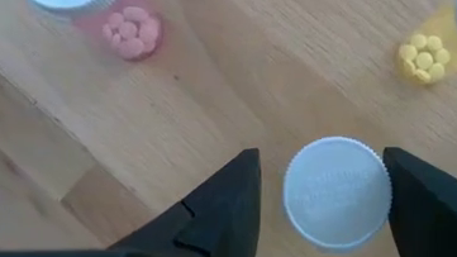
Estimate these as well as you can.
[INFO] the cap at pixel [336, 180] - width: 2.4 centimeters
